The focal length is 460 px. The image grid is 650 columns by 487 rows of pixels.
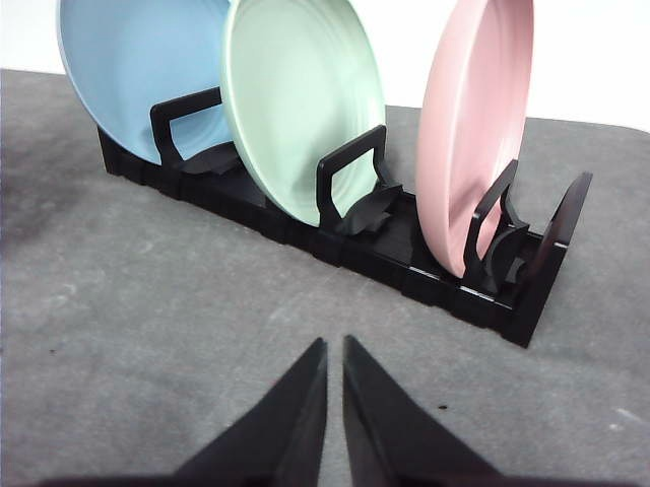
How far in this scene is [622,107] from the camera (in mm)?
668

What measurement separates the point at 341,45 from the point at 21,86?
1.632 ft

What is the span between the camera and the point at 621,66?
2.090 feet

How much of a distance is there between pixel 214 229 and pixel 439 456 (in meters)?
0.338

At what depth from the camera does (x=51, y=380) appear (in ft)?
0.792

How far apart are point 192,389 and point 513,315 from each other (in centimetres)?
19.6

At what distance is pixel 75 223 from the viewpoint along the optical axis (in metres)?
0.370

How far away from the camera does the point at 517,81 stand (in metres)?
0.373

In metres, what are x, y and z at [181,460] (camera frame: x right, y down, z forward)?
(-0.070, 0.100, 0.213)

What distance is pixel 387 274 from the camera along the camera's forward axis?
0.331 metres

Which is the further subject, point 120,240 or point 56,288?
point 120,240

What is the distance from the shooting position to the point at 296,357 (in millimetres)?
273

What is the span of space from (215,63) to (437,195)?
343mm

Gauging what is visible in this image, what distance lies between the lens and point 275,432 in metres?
0.069

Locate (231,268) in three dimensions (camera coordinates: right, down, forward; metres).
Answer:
(-0.076, 0.019, 0.339)

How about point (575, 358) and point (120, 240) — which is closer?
point (575, 358)

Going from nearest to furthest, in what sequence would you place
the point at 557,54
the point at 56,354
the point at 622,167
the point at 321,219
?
the point at 56,354, the point at 321,219, the point at 622,167, the point at 557,54

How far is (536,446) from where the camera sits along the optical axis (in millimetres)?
236

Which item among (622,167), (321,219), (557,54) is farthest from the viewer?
(557,54)

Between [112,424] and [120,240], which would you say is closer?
[112,424]

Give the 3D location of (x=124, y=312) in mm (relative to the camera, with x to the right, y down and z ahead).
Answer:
(-132, 45, 291)

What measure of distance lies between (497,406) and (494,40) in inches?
9.98

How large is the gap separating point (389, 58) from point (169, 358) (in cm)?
55.1
